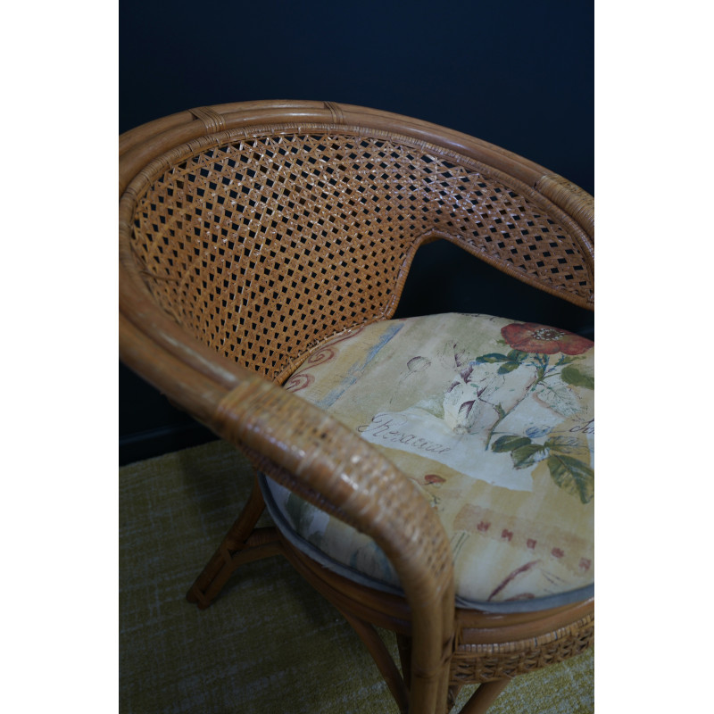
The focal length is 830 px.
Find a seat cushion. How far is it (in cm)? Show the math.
Pixel: (466, 450)
Edges: (332, 340), (592, 560)
Size in pixels = sqrt((592 - 332)**2 + (560 - 340)**2) = 341 px
Actual size ~ 35.9 cm
Depth = focal length * actual size / size in pixels = 830 * 35.9 / 341 = 87.4 cm
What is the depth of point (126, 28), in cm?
104.7
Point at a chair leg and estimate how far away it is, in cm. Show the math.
Pixel: (228, 552)
Edges: (197, 604), (261, 493)
Size in pixels = sqrt((261 - 197)**2 + (604 - 493)**2) = 128 px
Actual size ~ 16.8 cm
Depth = focal length * actual size / size in pixels = 830 * 16.8 / 128 = 108.9 cm
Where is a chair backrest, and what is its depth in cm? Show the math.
Pixel: (336, 224)
Edges: (126, 238), (590, 206)
Size in pixels = sqrt((590 - 126)**2 + (238 - 206)**2) = 465 px
Actual size ~ 56.5 cm
Depth = focal length * actual size / size in pixels = 830 * 56.5 / 465 = 100.8 cm
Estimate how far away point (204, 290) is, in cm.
89.8
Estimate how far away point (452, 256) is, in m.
1.393
